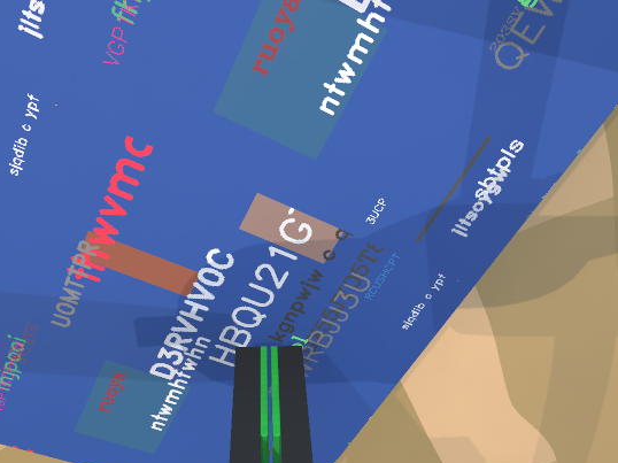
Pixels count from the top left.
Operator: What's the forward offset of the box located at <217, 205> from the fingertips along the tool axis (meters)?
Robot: 0.011 meters
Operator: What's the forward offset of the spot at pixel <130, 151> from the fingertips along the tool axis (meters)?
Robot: 0.011 meters
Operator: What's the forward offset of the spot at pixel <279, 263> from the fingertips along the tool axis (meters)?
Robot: 0.011 meters
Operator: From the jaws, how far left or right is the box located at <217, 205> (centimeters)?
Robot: left 1.3 centimeters
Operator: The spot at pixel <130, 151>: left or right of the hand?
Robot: left
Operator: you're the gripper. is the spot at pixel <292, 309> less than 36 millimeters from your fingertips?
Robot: yes
